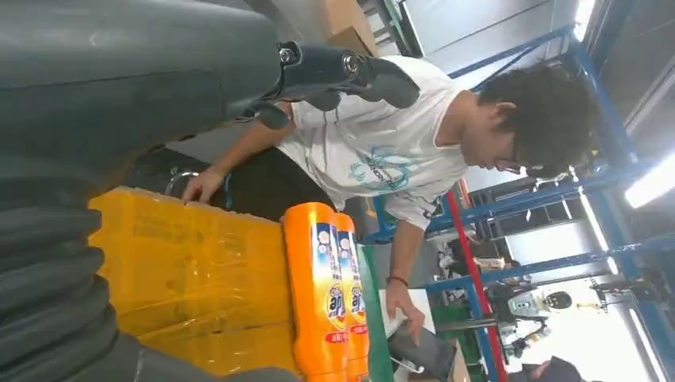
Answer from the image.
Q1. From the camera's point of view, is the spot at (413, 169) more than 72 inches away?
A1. No.

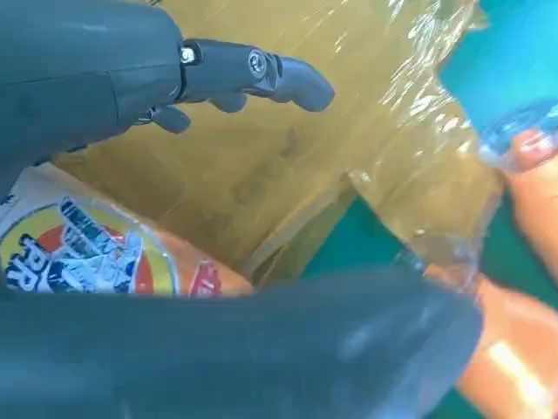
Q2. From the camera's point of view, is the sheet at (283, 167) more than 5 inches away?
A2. Yes.

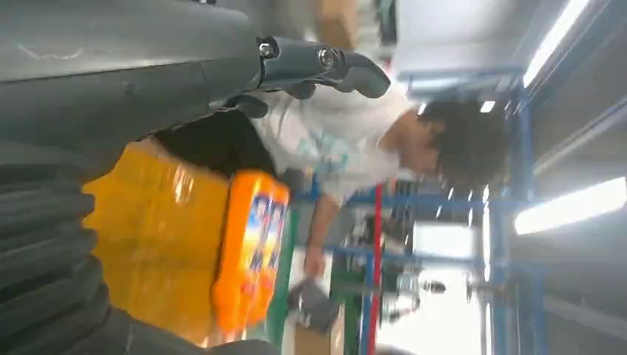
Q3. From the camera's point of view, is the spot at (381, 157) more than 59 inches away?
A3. No.

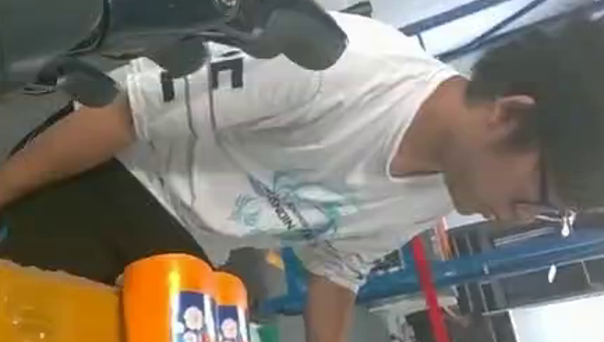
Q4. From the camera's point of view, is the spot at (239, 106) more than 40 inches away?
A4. No.

